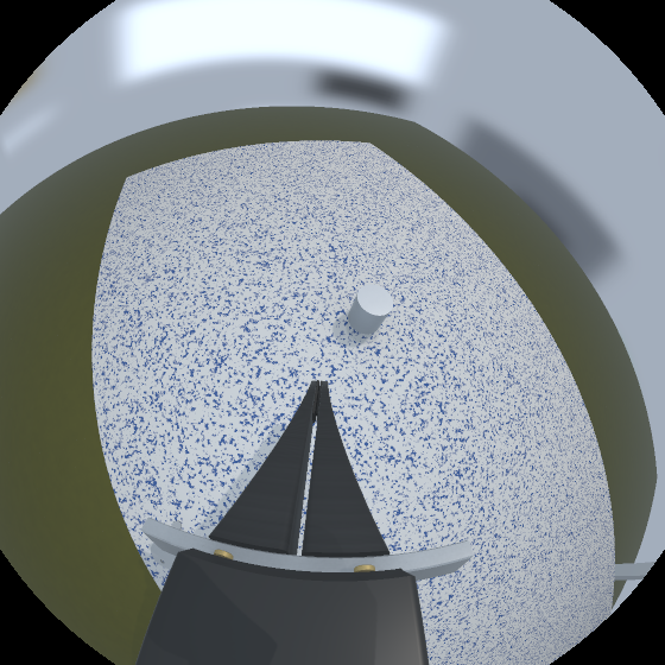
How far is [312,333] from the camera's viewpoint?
209mm

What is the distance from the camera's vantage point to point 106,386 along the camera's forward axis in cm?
14.7

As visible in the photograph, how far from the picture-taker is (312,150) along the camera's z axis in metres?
0.400

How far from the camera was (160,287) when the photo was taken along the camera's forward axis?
0.201m

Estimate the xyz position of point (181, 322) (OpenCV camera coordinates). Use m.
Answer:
(-0.133, -0.009, 0.190)

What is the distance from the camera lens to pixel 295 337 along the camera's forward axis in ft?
0.669

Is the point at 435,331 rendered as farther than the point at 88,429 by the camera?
No

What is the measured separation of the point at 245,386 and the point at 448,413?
0.174 m

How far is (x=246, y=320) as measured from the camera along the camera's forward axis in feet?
0.666

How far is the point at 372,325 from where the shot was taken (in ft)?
0.673

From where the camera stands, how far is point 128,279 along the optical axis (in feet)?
0.647

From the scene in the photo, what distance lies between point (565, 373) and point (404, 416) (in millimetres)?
306

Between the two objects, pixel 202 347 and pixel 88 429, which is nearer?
pixel 202 347

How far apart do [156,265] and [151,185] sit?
21.5cm

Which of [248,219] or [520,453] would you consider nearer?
[520,453]

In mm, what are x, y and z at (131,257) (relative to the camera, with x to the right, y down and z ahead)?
(-234, -88, 211)

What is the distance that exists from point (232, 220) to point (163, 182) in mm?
197
